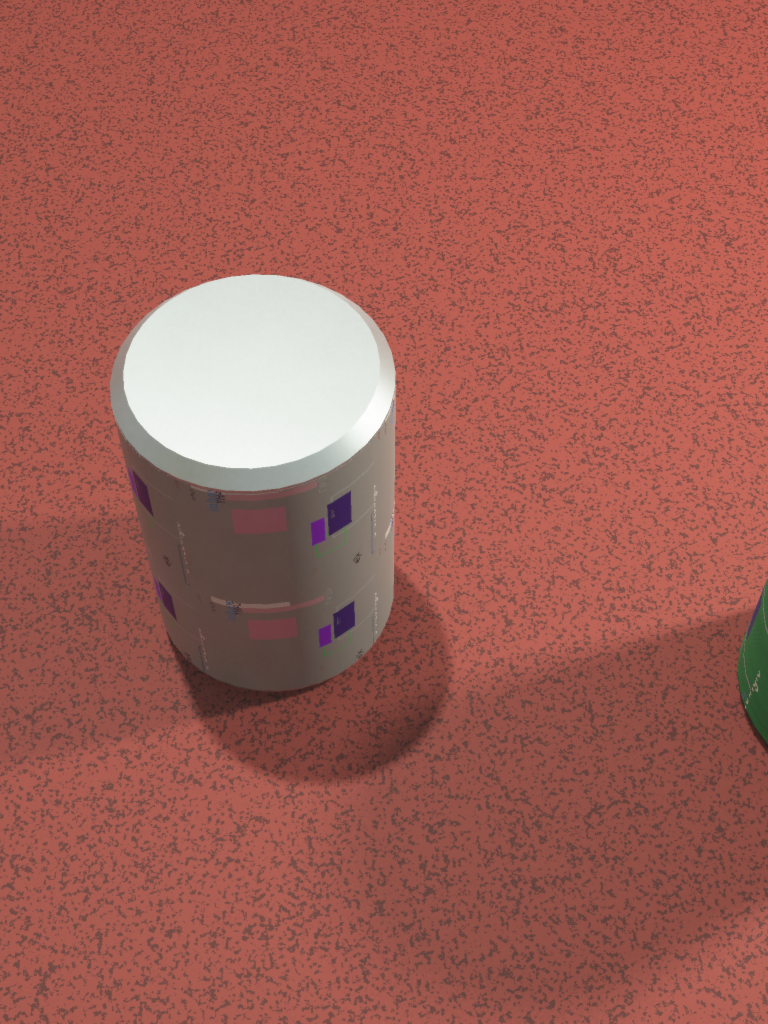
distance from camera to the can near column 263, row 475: 355 millimetres
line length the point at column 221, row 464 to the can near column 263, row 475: 11 millimetres
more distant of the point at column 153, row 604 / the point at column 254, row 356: the point at column 153, row 604
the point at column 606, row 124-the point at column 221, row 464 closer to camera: the point at column 221, row 464
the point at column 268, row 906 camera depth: 404 millimetres
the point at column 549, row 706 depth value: 440 millimetres
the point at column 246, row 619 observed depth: 405 millimetres
